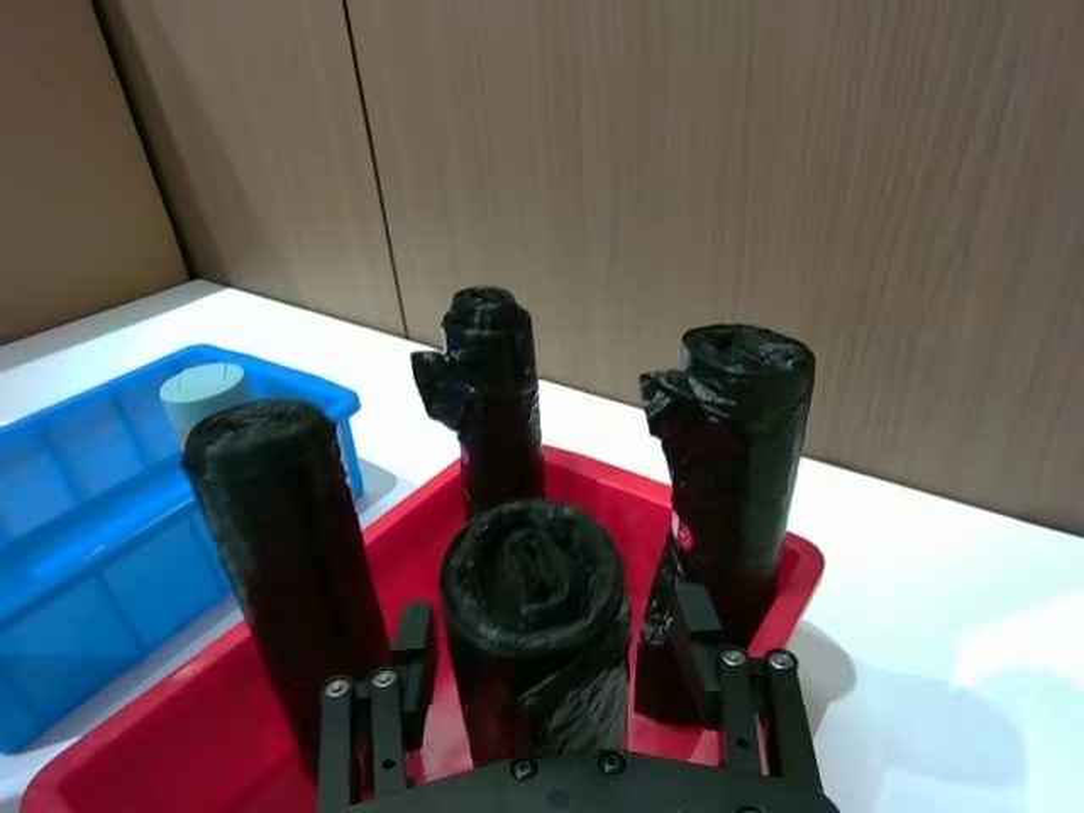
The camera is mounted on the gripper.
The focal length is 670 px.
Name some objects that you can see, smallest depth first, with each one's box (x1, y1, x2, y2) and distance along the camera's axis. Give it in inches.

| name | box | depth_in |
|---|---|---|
| black plastic bag roll | [440, 500, 632, 766] | 5.4 |
| black plastic bag roll | [183, 400, 390, 771] | 7.7 |
| black plastic bag roll | [635, 325, 815, 723] | 8.5 |
| red plastic tray | [22, 449, 823, 813] | 9.8 |
| black plastic bag roll | [412, 286, 544, 517] | 11.1 |
| blue plastic basket | [0, 346, 362, 752] | 11.8 |

